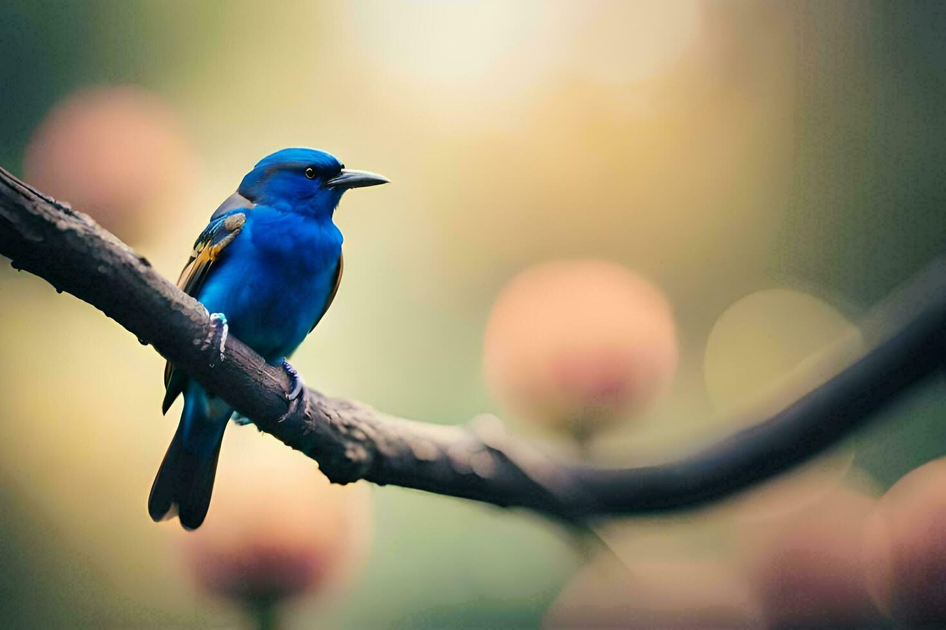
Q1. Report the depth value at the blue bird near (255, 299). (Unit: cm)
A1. approx. 38.1 cm

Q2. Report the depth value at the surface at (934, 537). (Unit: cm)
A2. approx. 40.1 cm

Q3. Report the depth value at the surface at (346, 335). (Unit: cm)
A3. approx. 45.7 cm

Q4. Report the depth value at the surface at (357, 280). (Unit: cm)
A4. approx. 46.5 cm

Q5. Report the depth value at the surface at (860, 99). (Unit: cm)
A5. approx. 50.2 cm

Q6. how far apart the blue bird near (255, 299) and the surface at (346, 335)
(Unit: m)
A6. approx. 0.079 m

